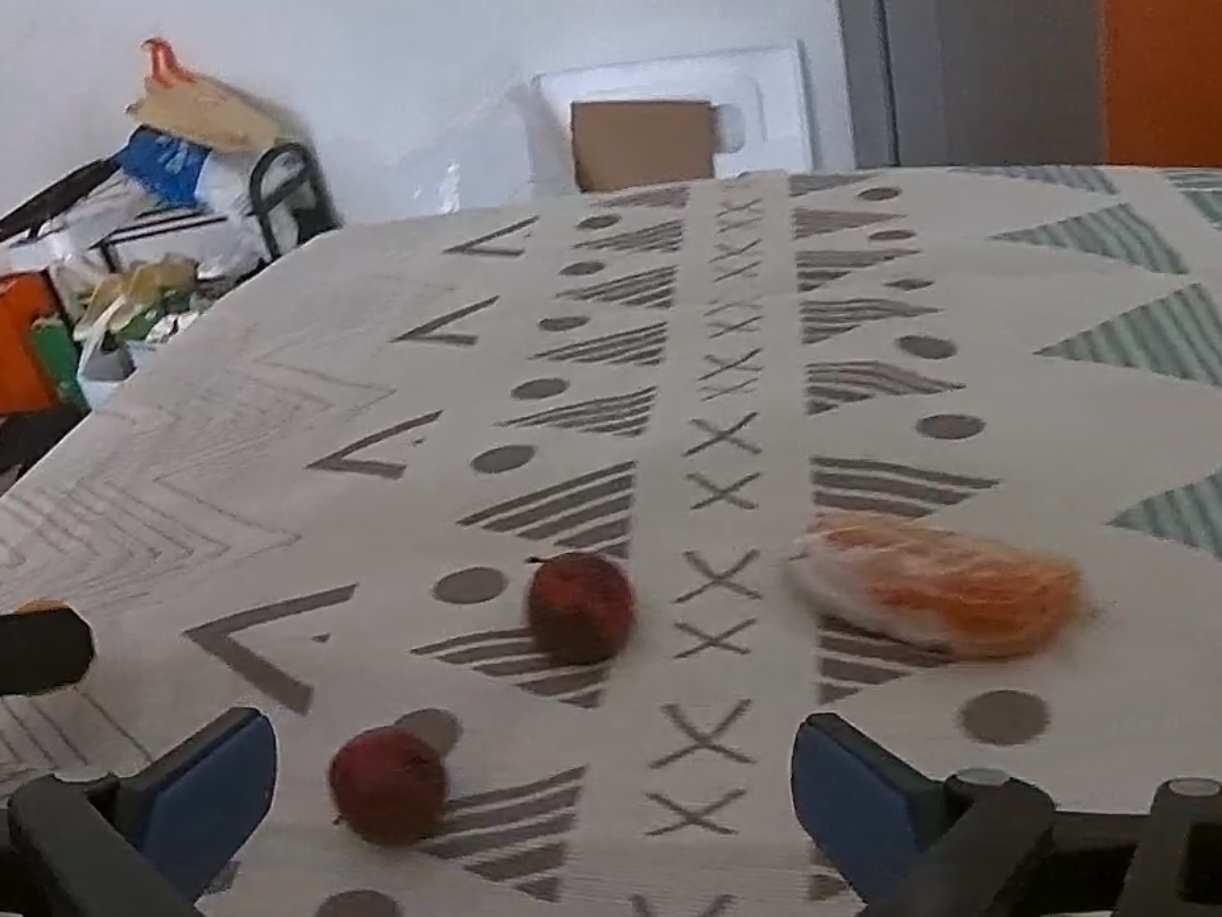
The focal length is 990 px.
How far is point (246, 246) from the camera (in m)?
1.715
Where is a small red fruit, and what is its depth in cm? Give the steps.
Location: (387, 780)
Endpoints: (336, 805), (444, 769)
Size in the image = √((444 − 336)² + (805 − 769)²) = 114 px
True size ≈ 2.3 cm
Distance = focal length × true size / size in the image = 990 × 2.3 / 114 = 20.0 cm
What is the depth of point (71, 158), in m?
1.945
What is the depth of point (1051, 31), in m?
1.279
